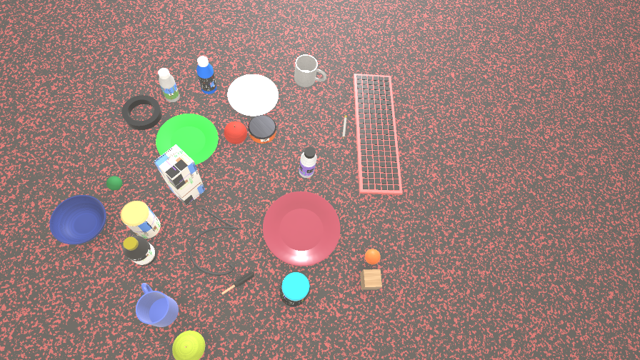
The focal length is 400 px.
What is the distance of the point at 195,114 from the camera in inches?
48.28

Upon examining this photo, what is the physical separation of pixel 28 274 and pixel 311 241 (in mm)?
719

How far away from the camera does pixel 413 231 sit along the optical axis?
46.07 inches

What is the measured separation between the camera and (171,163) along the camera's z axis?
96.8cm

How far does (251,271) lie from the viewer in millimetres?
1058

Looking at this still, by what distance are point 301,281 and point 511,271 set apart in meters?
0.622

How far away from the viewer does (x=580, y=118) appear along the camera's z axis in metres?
1.408

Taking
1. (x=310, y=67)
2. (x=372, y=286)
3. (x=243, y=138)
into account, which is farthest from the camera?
(x=310, y=67)

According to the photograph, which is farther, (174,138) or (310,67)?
(310,67)

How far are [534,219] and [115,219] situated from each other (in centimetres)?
121.9

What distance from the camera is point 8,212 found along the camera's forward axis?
1063mm

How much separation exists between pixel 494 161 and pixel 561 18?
77.1cm

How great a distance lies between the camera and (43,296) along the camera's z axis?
99.2 cm

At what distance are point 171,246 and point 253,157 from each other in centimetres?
34.1

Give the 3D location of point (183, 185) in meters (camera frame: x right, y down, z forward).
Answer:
(-0.346, 0.014, 1.022)

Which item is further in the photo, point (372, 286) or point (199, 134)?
point (199, 134)

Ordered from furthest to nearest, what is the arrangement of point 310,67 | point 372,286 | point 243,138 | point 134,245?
point 310,67 → point 243,138 → point 372,286 → point 134,245

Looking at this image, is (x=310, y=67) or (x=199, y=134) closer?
(x=199, y=134)

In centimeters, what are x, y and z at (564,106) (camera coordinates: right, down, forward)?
(86.7, -26.2, 142.3)

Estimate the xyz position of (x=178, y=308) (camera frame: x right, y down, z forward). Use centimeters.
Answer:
(-35.7, 32.3, 101.2)

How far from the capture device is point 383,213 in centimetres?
118.2

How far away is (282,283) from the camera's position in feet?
3.155

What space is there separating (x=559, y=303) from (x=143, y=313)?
110.9 cm
